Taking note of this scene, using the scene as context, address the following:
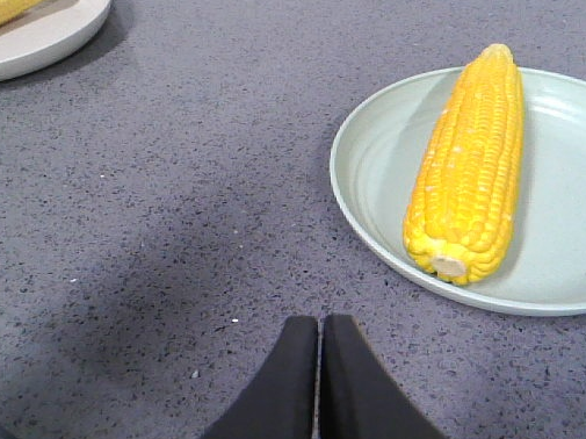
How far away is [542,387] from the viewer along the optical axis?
24.9 cm

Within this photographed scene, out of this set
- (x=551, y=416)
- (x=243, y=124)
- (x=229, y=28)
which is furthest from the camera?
(x=229, y=28)

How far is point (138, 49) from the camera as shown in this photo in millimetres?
465

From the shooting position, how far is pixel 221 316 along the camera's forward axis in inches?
11.31

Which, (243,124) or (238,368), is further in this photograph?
(243,124)

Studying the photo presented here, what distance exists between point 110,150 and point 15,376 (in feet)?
0.524

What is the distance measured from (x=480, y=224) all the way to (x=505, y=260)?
0.127 feet

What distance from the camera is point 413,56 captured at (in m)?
0.446

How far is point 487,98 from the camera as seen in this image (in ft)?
1.042

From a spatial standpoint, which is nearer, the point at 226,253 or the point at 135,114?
the point at 226,253

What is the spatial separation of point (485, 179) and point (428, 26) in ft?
0.803

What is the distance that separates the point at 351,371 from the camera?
0.087 metres

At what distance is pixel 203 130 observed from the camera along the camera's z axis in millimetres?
391

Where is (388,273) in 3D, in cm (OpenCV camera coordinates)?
(5.0, 2.8, 29.8)

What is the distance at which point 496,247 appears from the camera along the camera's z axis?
0.872ft

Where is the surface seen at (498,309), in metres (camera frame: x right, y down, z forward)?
(0.093, 0.041, 0.258)

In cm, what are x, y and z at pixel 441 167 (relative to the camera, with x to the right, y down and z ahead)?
(7.5, -2.6, 28.6)

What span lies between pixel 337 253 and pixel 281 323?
0.171 ft

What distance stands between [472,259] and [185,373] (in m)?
0.142

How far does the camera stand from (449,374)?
25.5 cm

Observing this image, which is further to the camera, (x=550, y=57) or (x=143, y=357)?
(x=550, y=57)

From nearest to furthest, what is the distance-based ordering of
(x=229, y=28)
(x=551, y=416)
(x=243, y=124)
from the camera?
(x=551, y=416)
(x=243, y=124)
(x=229, y=28)

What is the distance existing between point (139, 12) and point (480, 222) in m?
0.376
